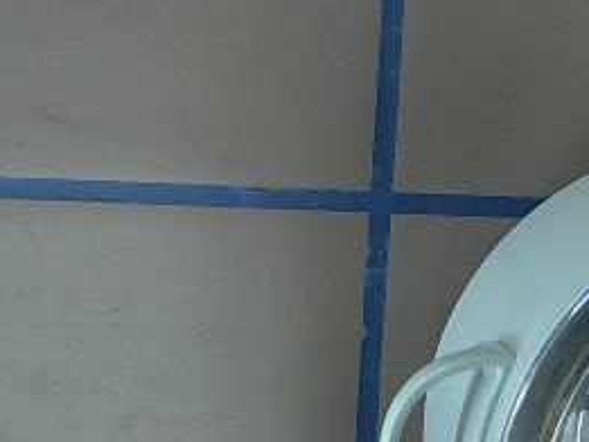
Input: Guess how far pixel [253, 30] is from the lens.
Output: Depth: 461 mm.
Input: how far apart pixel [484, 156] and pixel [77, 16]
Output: 190 mm or so.
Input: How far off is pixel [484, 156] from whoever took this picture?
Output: Its depth is about 472 mm.
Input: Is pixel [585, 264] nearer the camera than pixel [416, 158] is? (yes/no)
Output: Yes
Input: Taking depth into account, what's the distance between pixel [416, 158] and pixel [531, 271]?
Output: It comes to 103 mm.
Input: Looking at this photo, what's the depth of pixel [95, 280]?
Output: Maybe 471 mm.
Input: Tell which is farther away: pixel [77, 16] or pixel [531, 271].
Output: Pixel [77, 16] is deeper.
